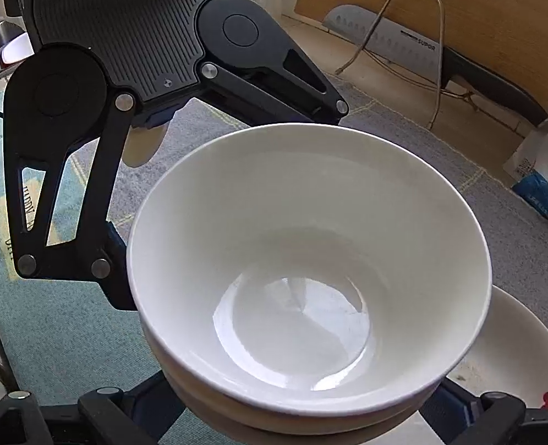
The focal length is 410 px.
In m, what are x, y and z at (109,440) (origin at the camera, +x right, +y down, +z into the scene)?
(-0.034, 0.043, 0.070)

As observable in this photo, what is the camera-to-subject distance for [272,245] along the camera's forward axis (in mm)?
148

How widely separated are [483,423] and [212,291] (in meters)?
0.09

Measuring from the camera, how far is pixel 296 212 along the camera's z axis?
5.87 inches

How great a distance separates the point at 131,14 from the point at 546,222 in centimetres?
36.8

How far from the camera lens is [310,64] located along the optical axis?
0.619 feet

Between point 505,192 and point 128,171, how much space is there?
0.35m

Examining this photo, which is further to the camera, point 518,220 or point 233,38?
point 518,220

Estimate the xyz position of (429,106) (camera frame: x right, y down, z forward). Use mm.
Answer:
(180, -141, 448)

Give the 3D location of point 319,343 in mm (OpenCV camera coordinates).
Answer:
(15, 39, 129)

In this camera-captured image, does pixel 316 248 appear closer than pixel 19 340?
Yes

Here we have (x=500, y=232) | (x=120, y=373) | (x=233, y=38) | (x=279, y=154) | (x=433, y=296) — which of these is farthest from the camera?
(x=500, y=232)

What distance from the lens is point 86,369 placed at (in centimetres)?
23.3

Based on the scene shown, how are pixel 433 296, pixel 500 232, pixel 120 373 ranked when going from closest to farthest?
1. pixel 433 296
2. pixel 120 373
3. pixel 500 232

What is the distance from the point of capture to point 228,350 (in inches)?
4.99

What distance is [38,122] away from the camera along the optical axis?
0.424ft

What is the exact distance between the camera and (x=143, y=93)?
14.8cm

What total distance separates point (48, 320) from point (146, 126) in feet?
0.59

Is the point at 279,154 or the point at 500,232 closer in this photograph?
the point at 279,154

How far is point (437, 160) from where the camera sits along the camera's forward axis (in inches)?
14.86

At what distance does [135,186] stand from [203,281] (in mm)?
236

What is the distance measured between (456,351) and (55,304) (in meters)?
0.27

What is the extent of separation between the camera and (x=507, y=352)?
7.64 inches
